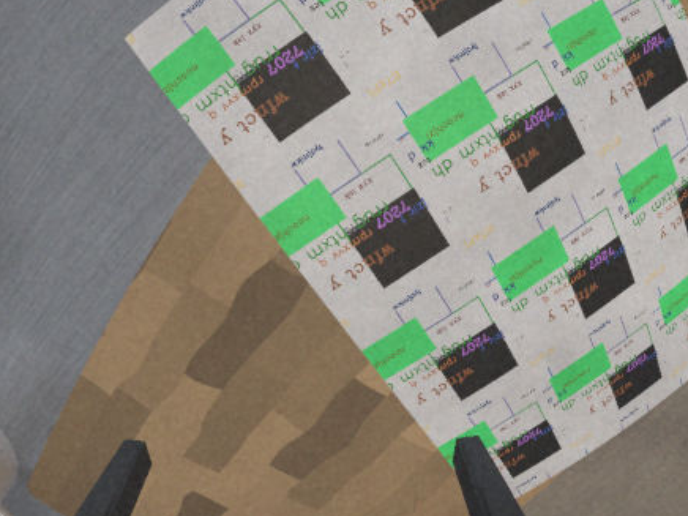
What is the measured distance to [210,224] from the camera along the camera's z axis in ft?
0.58

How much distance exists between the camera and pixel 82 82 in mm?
156

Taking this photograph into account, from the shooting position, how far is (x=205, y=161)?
171 mm

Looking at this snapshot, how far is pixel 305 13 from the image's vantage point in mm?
154

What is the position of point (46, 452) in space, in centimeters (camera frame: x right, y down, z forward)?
(-16.1, 10.5, 20.9)

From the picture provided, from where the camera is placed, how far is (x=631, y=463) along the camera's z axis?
244 millimetres

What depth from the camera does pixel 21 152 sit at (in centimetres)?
16.2

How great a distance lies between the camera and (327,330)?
0.19 metres

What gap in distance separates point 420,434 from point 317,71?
16.7cm

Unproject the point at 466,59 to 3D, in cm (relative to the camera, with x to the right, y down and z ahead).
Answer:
(4.6, -7.4, 16.3)

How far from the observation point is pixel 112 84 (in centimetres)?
15.8

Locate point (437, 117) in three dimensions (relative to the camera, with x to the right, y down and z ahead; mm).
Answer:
(35, -52, 169)

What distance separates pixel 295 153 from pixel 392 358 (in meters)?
0.10

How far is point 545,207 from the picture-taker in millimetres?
183
